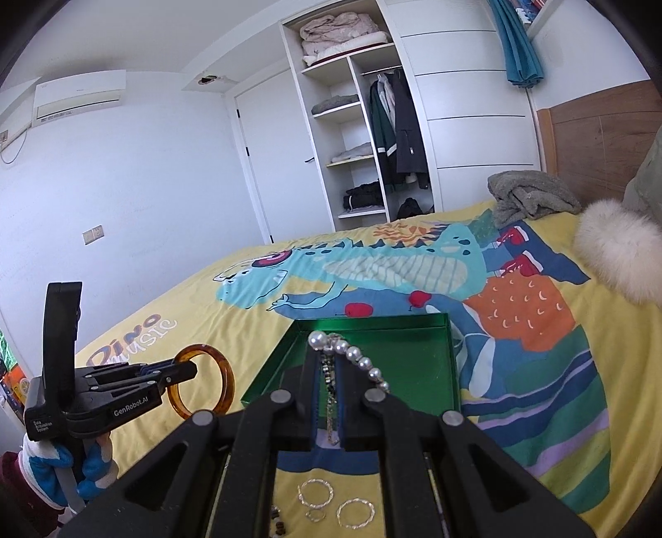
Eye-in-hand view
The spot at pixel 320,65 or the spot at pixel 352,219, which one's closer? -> The spot at pixel 320,65 is nearer the lens.
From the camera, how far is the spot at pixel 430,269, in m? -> That's 0.62 m.
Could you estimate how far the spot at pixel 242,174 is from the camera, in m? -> I'd say 2.50 m.
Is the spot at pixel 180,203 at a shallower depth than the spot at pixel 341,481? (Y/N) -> N
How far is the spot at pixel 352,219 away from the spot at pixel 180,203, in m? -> 1.48 m or so.
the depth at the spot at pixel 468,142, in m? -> Depth: 1.14 m.
